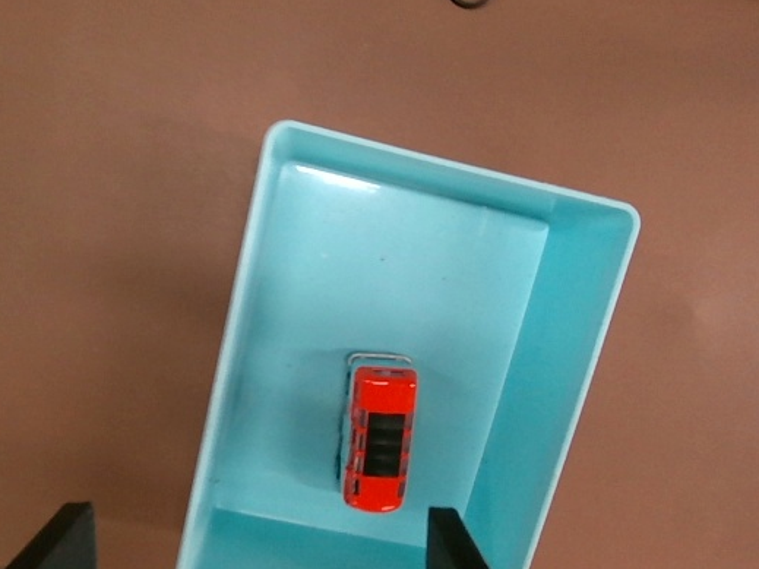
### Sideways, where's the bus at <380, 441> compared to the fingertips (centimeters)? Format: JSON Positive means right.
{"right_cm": 6.9}

